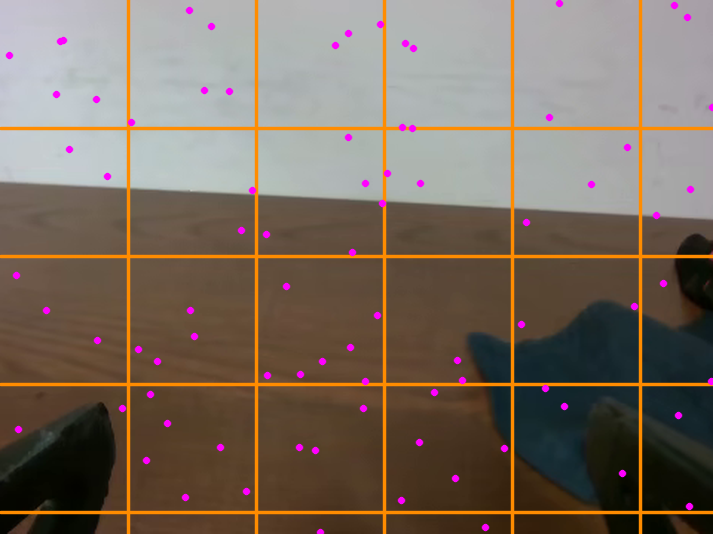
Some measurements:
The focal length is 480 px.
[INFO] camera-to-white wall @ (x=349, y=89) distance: 0.55 metres
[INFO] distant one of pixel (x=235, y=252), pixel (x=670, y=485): Pixel (x=235, y=252)
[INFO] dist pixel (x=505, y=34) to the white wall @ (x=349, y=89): 0.17 metres
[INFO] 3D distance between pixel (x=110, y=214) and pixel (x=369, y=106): 0.33 metres
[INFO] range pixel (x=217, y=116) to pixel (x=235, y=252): 0.19 metres
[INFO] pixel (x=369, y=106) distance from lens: 0.55 metres
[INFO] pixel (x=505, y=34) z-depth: 0.51 metres
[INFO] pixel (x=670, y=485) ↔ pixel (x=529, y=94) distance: 0.53 metres
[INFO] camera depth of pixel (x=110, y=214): 0.57 metres
